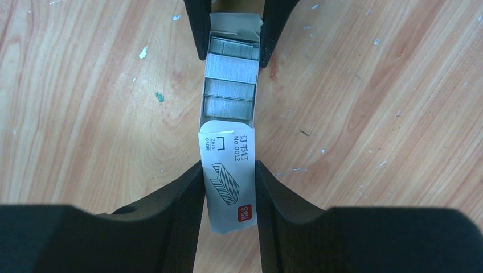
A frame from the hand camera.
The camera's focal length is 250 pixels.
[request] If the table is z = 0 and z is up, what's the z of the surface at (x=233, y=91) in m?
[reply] 0.018 m
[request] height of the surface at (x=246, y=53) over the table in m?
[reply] 0.017 m
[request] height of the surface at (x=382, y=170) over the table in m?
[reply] 0.000 m
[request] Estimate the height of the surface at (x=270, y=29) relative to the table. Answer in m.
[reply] 0.031 m
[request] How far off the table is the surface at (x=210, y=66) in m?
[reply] 0.018 m
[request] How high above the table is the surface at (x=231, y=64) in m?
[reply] 0.017 m
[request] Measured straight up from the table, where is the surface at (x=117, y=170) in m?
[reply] 0.000 m
